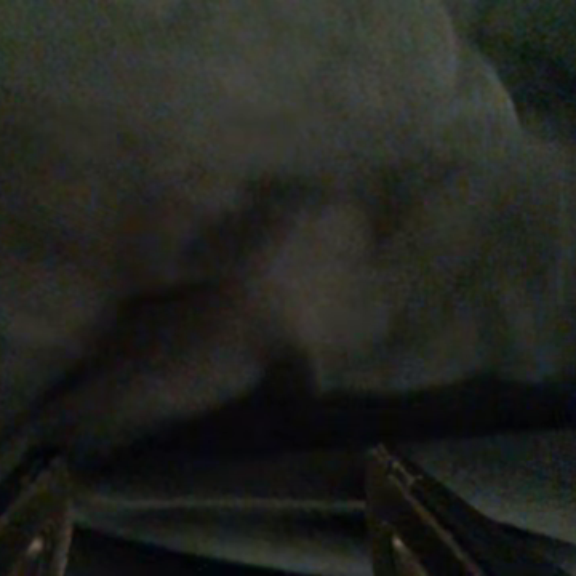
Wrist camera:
Where along the depth axis is the fabric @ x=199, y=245, counting from the camera? Roughly is fine. Reply in plain English.
The fabric appears at a camera distance of 4 inches.

Would the tool's pointing direction hit within 0.7 inches of the fabric? (yes/no)
No

